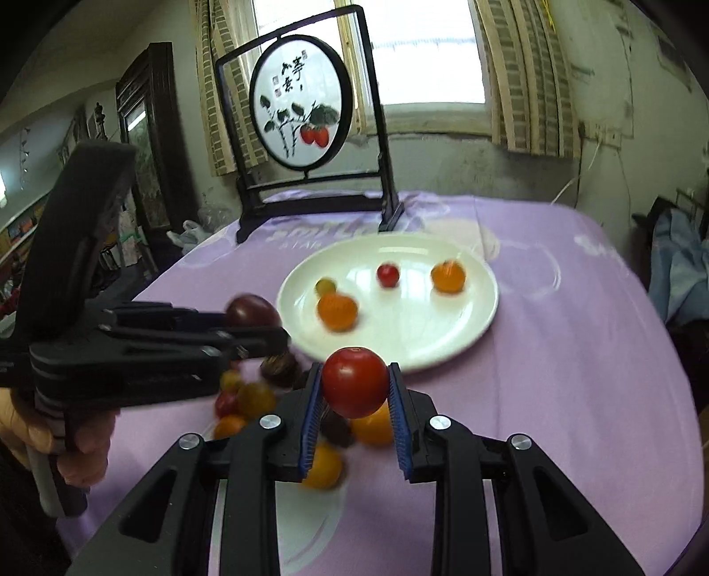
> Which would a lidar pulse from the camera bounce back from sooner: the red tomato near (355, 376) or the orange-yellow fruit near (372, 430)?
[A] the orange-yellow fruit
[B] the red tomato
[B] the red tomato
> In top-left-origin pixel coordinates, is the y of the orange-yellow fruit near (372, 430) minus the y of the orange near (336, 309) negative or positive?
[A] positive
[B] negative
[A] positive
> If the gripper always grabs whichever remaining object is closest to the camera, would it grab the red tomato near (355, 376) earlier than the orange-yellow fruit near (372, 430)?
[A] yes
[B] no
[A] yes
